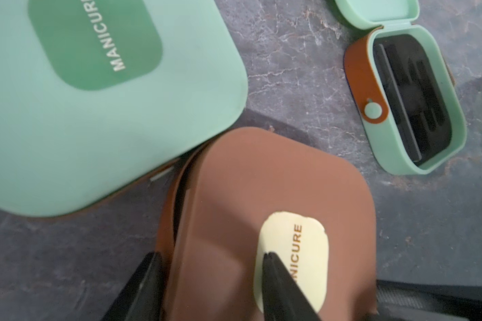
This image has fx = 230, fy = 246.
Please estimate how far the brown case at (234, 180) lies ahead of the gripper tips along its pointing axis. Approx. 1.7 cm.
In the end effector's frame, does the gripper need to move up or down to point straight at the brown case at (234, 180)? It's up.
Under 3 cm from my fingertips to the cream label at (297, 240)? Nope
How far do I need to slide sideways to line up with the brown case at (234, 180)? It comes to 1.0 cm to the right.
